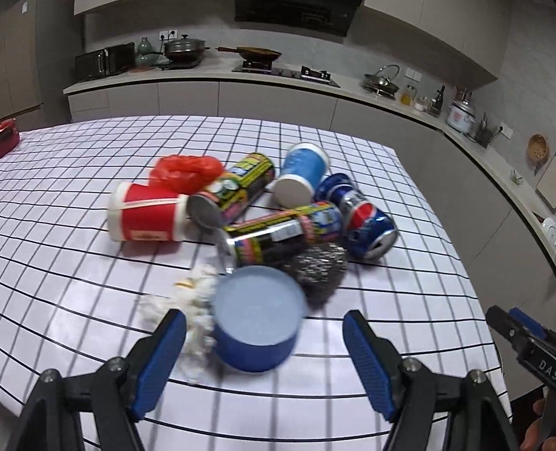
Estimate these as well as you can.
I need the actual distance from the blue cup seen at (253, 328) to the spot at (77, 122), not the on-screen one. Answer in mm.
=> 2285 millimetres
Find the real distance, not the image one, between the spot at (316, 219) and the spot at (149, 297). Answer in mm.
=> 176 millimetres
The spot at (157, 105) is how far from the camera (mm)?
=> 1484 millimetres
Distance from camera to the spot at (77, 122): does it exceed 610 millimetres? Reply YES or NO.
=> YES
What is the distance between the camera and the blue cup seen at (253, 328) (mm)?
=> 160 millimetres
